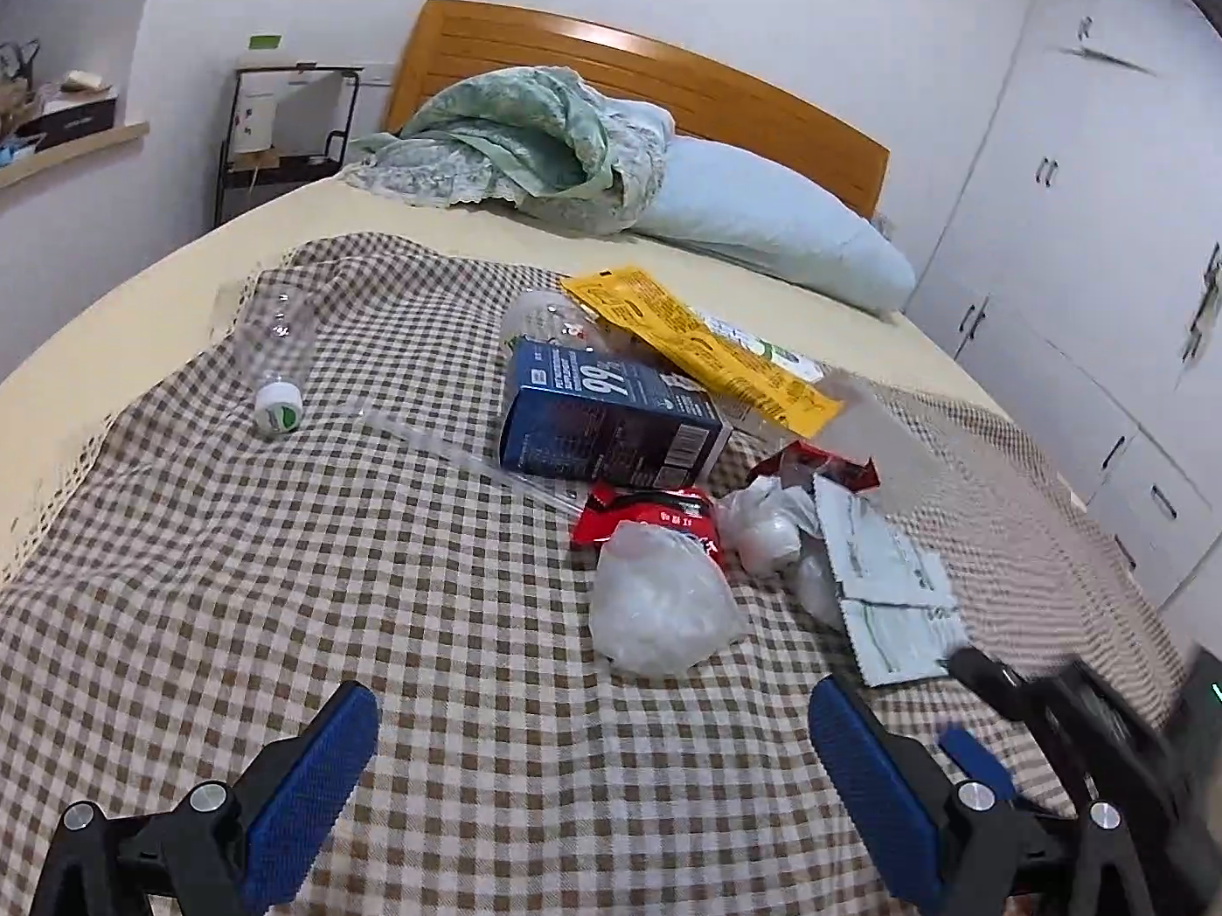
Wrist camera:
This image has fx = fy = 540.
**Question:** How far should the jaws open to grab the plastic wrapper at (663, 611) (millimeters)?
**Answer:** 62 millimeters

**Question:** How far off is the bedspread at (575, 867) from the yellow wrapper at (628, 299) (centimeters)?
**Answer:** 36.3 centimeters

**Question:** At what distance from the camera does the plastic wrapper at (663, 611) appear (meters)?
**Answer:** 0.228 meters

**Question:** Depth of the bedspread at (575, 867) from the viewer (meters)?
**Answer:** 0.165 meters

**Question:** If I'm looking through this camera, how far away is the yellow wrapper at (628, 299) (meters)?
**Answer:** 0.377 meters

